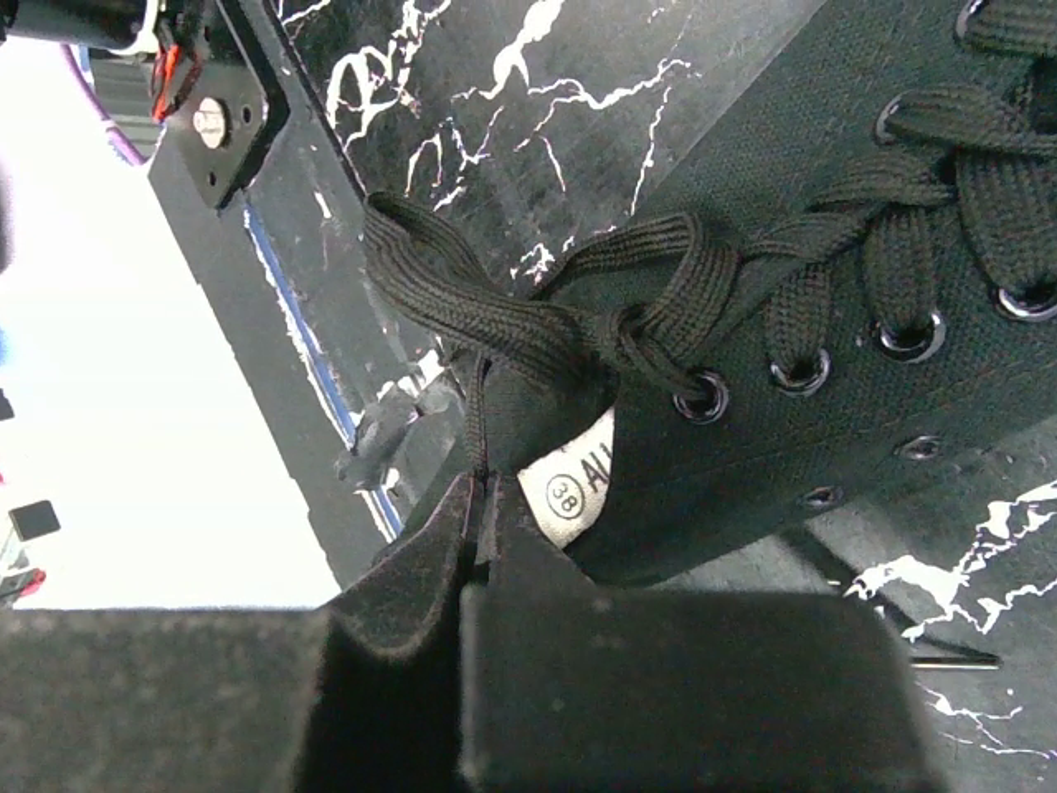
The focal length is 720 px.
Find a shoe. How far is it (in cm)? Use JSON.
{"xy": [914, 263], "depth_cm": 10.2}
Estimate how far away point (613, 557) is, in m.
0.14
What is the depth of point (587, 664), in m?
0.03
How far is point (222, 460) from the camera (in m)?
0.37
